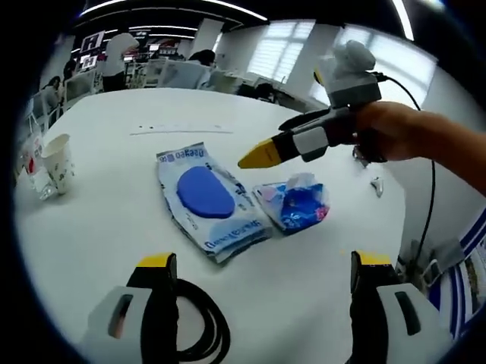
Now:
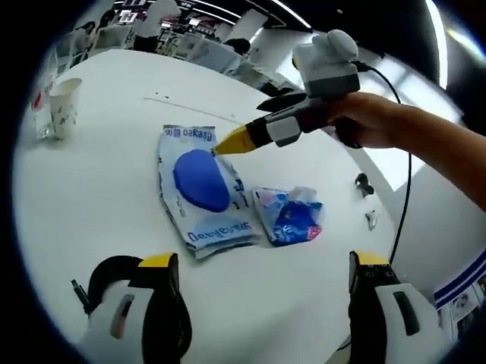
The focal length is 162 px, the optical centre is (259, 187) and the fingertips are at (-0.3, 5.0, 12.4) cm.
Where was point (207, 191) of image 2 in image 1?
[213, 202]
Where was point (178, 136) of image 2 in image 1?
[173, 160]
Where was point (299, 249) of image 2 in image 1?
[311, 233]
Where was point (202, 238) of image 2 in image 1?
[219, 243]
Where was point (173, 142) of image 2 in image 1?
[170, 166]
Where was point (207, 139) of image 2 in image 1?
[199, 155]
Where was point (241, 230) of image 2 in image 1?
[252, 227]
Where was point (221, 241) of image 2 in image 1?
[236, 242]
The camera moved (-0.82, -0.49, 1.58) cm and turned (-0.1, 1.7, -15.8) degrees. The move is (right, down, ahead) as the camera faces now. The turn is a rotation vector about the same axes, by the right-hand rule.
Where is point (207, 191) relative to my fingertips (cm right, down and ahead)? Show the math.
Same point in image 1: (213, 202)
Lens distortion: small
Without the rotation = (213, 202) rotated by (0.1, -1.7, 15.8) degrees = (205, 188)
Shift in y = 188 - 191 = -3 px, too small to triangulate
Estimated depth: about 21.0 cm
Right of the camera: about -7.0 cm
Down from the camera: about 0.6 cm
From the fingertips = (right, down, depth) - fingertips = (-7.0, 0.6, 21.0) - (-0.3, 5.0, 12.4) = (-6.7, -4.4, 8.6) cm
Between the fingers? no
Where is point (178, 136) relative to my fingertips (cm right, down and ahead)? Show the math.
Same point in image 1: (173, 160)
Lens distortion: too large to triangulate
Estimated depth: about 23.3 cm
Right of the camera: about -13.3 cm
Down from the camera: about -8.3 cm
From the fingertips = (right, down, depth) - fingertips = (-13.3, -8.3, 23.3) - (-0.3, 5.0, 12.4) = (-13.0, -13.3, 10.9) cm
Between the fingers? no
